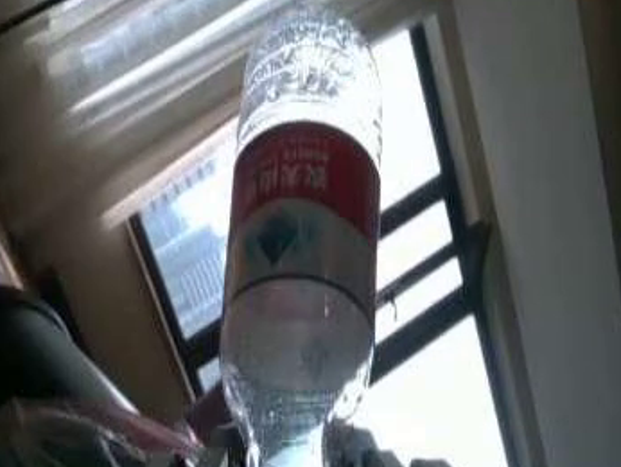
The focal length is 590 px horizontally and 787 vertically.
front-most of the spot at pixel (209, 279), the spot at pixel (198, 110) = the spot at pixel (198, 110)
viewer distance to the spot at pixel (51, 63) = 2.48 m
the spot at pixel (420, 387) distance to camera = 3.90 m
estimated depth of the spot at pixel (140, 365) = 3.00 m
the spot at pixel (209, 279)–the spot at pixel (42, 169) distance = 0.99 m
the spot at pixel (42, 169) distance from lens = 2.55 m
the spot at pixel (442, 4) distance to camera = 3.18 m
